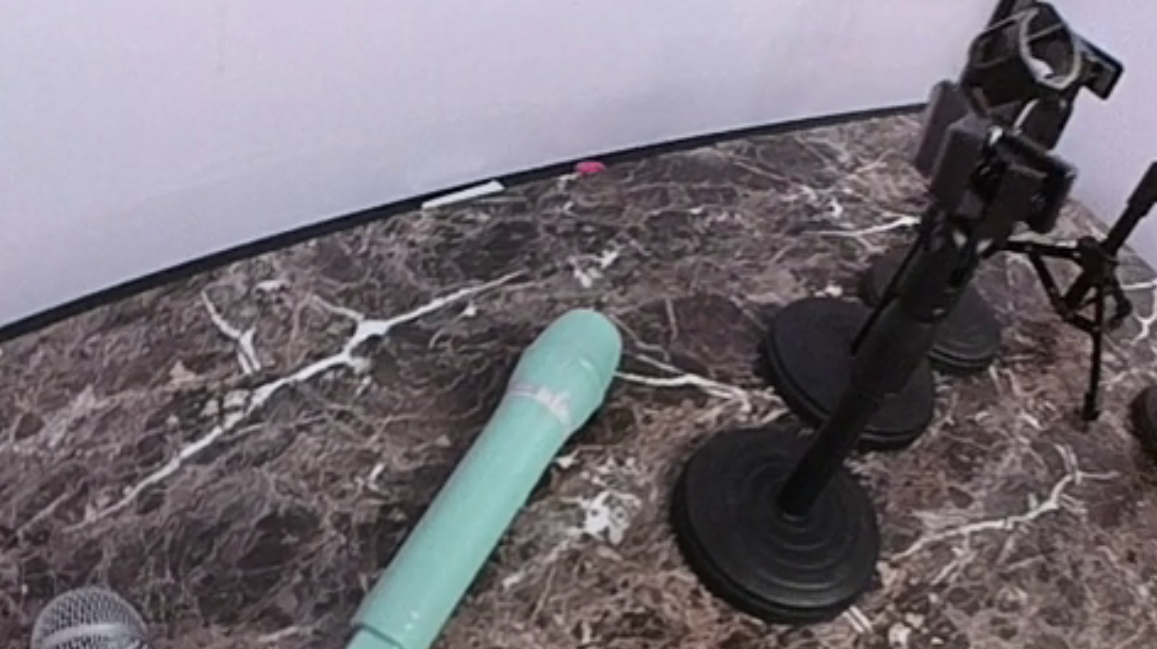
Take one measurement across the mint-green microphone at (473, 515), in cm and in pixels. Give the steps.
True size ≈ 3.2 cm
Edges: (439, 493), (503, 535)
Size in the image = √((503 − 439)² + (535 − 493)²) = 77 px
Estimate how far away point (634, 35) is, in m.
0.542
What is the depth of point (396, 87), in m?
0.474
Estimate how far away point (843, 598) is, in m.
0.375
